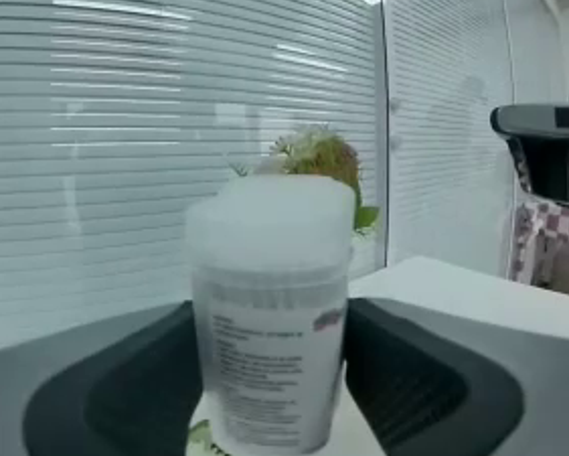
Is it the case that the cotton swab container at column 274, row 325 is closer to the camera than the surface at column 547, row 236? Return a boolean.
True
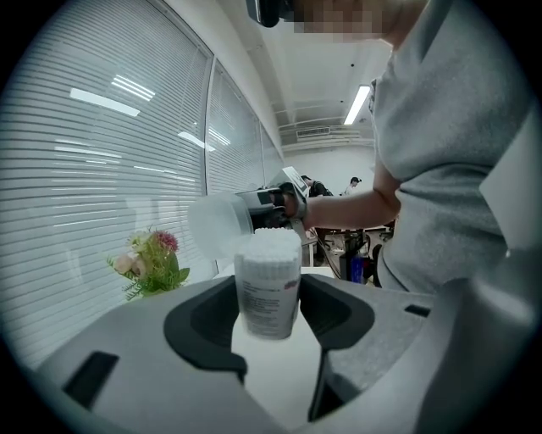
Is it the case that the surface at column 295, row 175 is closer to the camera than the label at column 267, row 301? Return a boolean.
False
